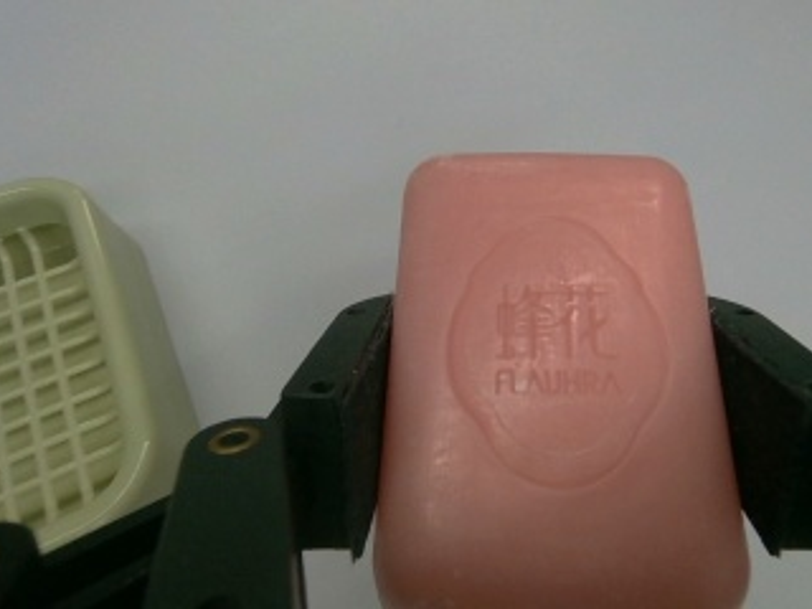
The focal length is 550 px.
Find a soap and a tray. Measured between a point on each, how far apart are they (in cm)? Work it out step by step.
Soap: at (562, 392), depth ~ 7.2 cm
Tray: at (34, 369), depth ~ 16.5 cm
Offset in the image plane ~ 14.6 cm
Depth offset = 16.5 - 7.2 = 9.3 cm
Straight-line distance = sqrt(offset in the image plane**2 + depth offset**2) = sqrt(14.6**2 + 9.3**2) = 17.3 cm
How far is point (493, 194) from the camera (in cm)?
8.4
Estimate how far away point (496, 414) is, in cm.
7.1
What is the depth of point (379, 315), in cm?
8.7
